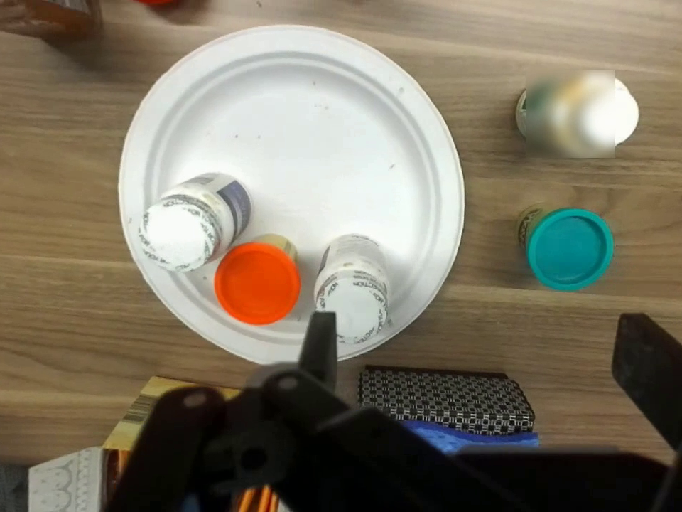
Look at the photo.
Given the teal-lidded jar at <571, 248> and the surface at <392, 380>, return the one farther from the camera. The surface at <392, 380>.
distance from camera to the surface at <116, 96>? Around 13.5 in.
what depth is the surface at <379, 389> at Around 13.8 in.
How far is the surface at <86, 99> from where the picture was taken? Around 13.6 in.
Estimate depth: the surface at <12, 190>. Around 14.3 in.
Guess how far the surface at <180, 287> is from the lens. Around 14.2 in.
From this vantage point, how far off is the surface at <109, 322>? Around 15.3 in.
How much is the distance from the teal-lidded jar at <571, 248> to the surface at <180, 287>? Around 10.0 in.
